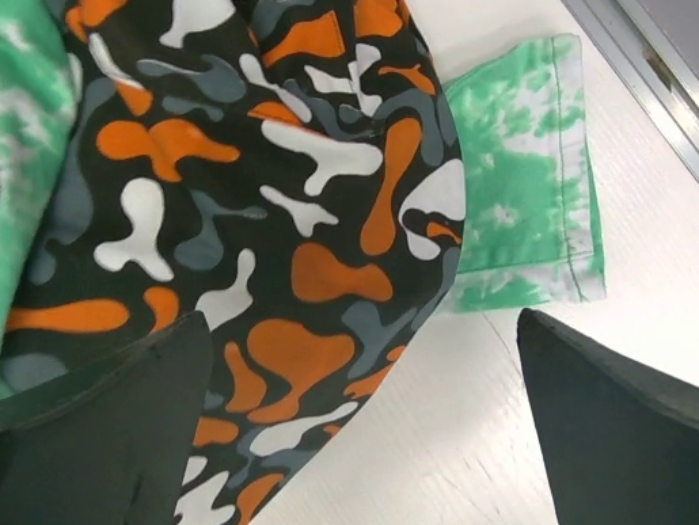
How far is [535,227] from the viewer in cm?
28.8

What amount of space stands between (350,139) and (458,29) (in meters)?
0.142

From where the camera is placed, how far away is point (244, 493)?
0.282 metres

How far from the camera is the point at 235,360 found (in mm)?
212

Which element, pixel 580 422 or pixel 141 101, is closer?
pixel 580 422

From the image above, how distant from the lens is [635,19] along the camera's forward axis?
0.971ft

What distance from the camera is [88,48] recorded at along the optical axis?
0.179m

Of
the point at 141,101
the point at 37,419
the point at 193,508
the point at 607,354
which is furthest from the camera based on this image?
the point at 193,508

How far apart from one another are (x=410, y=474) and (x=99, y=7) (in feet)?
0.885

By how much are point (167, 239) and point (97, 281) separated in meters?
0.028

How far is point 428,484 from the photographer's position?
0.303m

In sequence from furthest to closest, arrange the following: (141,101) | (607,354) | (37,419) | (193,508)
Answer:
(193,508) → (141,101) → (607,354) → (37,419)

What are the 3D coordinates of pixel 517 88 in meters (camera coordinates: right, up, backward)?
(0.094, 0.097, -0.292)

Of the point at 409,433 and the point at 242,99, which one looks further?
the point at 409,433

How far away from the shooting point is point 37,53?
19.6 centimetres

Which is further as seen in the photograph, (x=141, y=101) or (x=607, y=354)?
(x=141, y=101)

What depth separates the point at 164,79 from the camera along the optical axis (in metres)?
0.172

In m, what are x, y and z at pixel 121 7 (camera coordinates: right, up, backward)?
(-0.075, 0.084, -0.175)

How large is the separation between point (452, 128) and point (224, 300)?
0.136 metres

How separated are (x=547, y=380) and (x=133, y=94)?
153 millimetres

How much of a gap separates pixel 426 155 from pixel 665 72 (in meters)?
0.164

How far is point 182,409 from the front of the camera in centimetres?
12.6

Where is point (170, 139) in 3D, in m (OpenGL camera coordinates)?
(-0.059, 0.041, -0.177)
